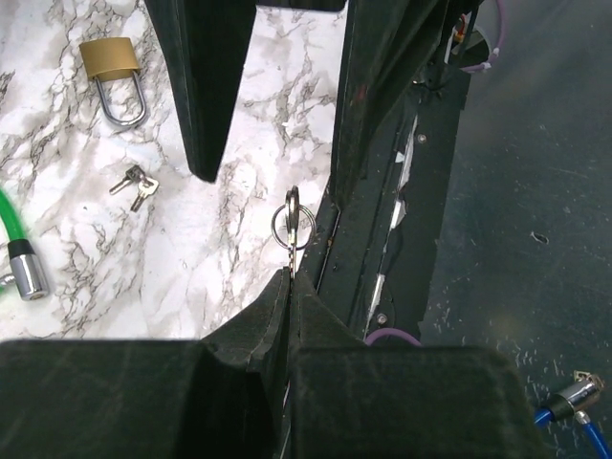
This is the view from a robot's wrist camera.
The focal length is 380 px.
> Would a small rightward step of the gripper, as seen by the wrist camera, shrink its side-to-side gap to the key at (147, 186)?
no
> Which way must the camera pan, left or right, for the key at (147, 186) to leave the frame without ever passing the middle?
right
